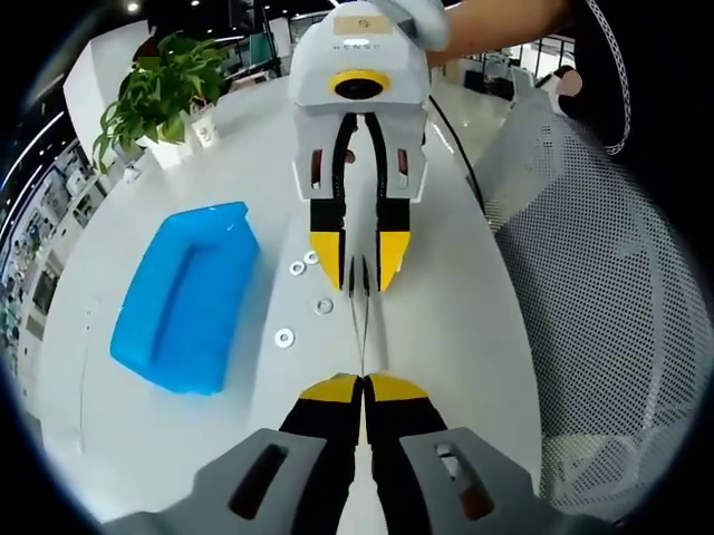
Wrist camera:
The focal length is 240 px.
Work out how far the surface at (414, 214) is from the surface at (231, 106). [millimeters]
Straight-line distance, the surface at (414, 214) to the surface at (231, 106): 1024 mm.
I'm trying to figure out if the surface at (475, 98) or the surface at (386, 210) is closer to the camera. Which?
Between the surface at (475, 98) and the surface at (386, 210), the one that comes first in depth is the surface at (386, 210).
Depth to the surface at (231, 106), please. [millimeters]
The surface at (231, 106) is at a depth of 728 mm.
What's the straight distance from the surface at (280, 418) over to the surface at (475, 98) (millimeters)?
Between the surface at (280, 418) and the surface at (475, 98), the distance is 4461 mm.
